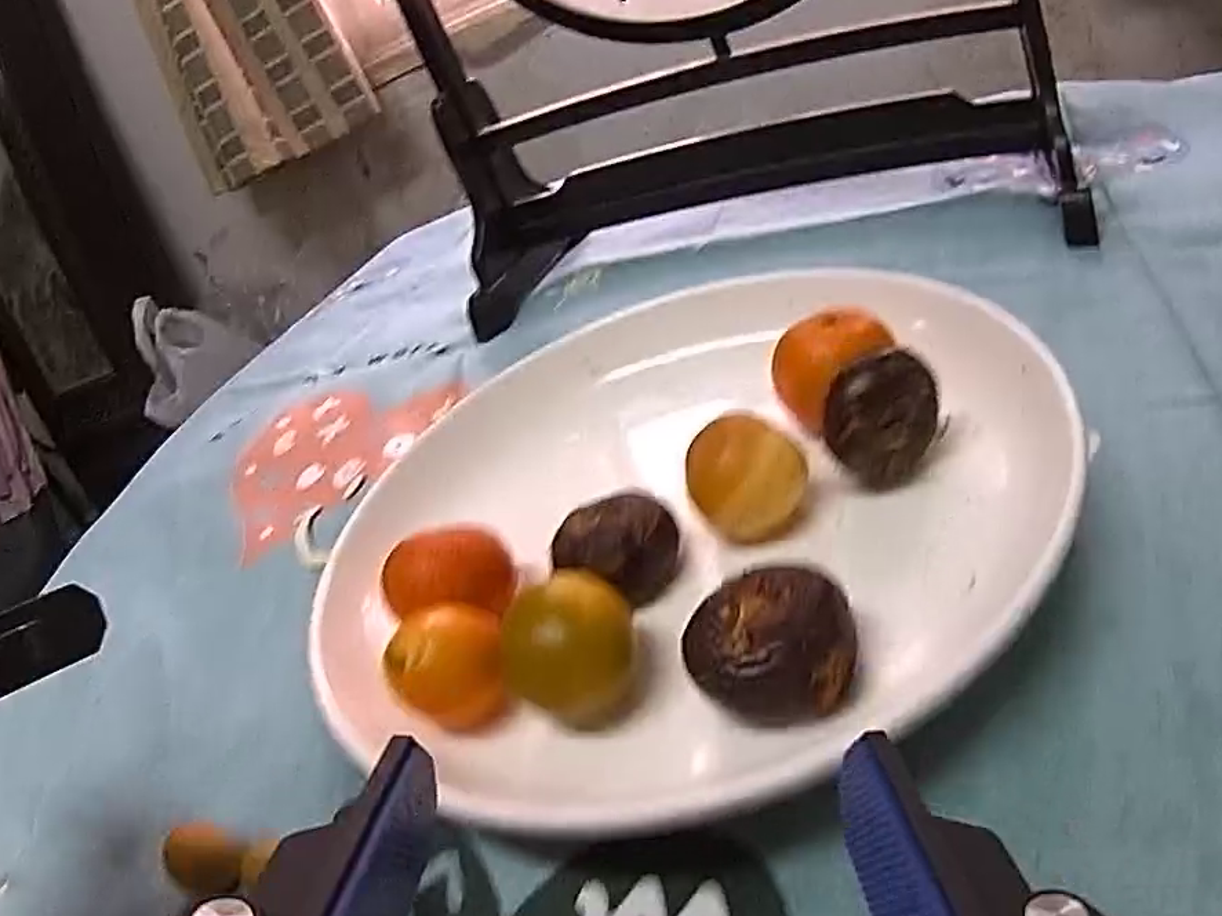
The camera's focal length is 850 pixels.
Input: Is the dark fruit at 766,647 under 2.7 in wide?
(A) No
(B) Yes
Output: B
Input: In the camera's frame, what displacement brings the dark fruit at 766,647 to where the white plate at 942,566 is? Give left/right, up/down and forward/back.
(A) 2.2 in to the left, 0.7 in up and 1.2 in forward
(B) 2.2 in to the right, 0.7 in up and 1.2 in forward
Output: B
